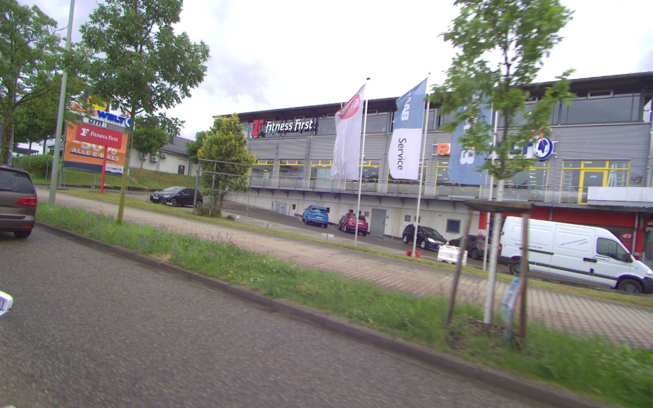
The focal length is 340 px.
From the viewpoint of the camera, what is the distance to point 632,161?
20482mm

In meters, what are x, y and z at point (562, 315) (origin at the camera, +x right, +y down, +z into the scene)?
(4.46, 1.87, 6.40)

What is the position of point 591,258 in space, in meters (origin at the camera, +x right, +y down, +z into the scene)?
(10.17, 1.70, 12.95)

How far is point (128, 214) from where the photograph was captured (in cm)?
1564

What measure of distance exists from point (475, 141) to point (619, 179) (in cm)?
2327

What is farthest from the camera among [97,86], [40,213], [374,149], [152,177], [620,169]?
[152,177]

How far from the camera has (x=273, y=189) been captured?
35616 millimetres

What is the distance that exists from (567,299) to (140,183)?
45560 millimetres

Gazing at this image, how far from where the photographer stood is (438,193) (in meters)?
25.0

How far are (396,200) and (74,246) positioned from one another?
23.6 meters

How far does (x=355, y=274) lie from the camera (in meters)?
7.95

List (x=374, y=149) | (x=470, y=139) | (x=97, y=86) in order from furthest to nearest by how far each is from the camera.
(x=374, y=149)
(x=97, y=86)
(x=470, y=139)

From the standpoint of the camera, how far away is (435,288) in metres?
7.36

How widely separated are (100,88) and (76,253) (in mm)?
4642

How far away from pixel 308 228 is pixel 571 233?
51.7ft

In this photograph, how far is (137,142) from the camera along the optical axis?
43.8m

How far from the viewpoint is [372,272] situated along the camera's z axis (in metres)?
8.35

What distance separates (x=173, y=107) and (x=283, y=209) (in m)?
24.7

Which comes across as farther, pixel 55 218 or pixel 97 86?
pixel 55 218

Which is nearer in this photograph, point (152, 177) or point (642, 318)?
point (642, 318)

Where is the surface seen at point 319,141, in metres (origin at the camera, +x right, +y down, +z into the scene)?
(-0.86, -6.81, 32.94)

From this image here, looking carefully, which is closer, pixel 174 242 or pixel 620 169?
pixel 174 242

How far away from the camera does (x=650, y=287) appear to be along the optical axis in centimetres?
1208
